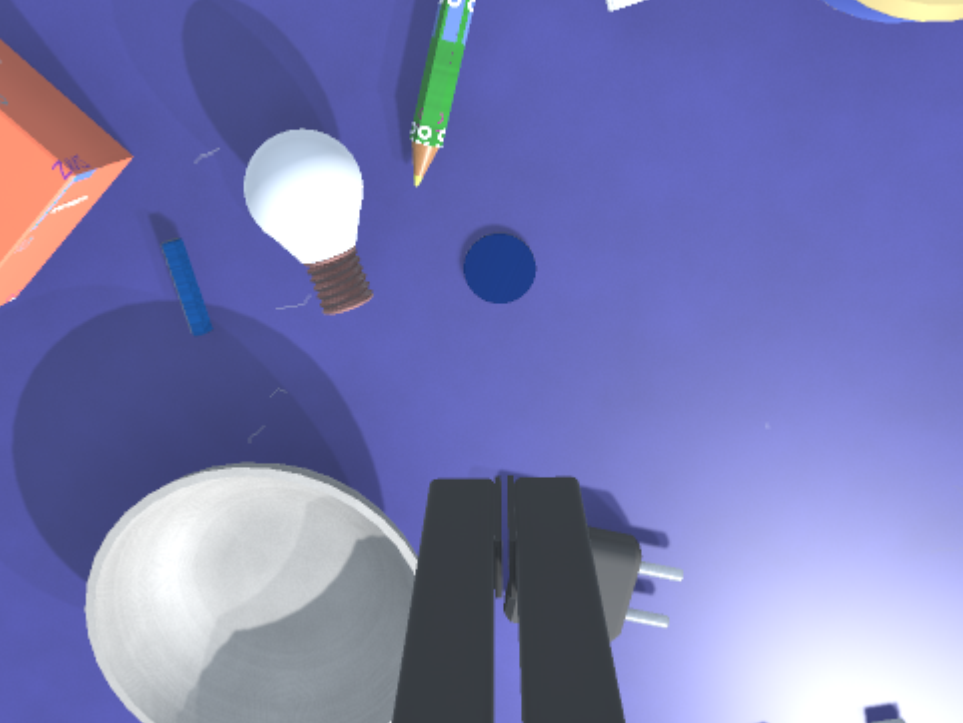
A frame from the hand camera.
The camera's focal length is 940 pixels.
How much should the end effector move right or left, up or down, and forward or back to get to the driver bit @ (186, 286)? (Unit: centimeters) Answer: left 10.0 cm, up 0.1 cm, forward 14.9 cm
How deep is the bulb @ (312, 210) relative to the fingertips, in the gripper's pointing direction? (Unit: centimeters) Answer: 12.1 cm
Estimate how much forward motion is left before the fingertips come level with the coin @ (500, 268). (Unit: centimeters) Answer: 15.1 cm
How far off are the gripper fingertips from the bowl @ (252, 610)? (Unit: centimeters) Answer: 21.5 cm
